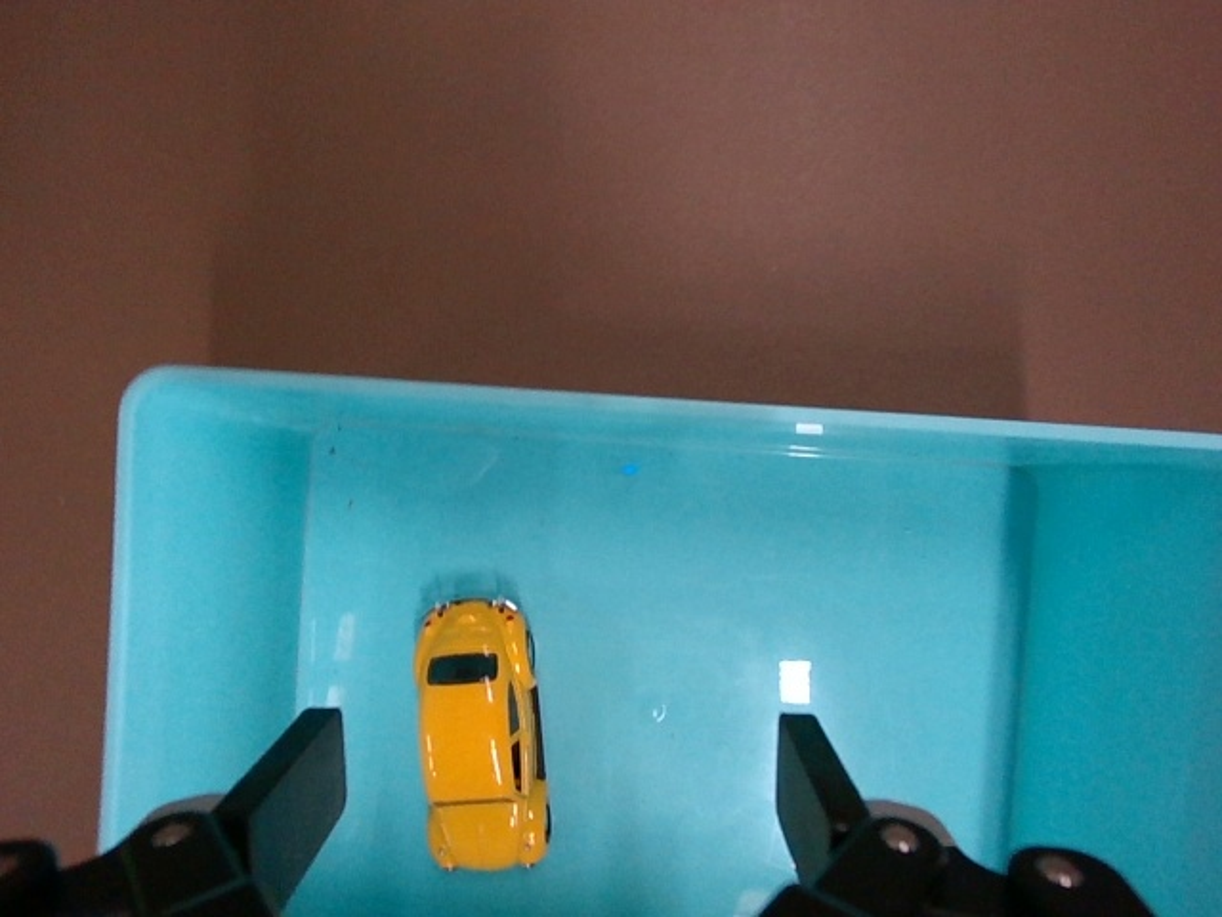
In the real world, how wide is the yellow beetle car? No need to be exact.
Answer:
About 5 centimeters, judging by the image.
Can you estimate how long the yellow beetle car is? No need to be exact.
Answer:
That's around 11 centimeters.
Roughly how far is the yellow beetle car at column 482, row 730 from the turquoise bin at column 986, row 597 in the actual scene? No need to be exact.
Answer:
Straight line: 21 centimeters.
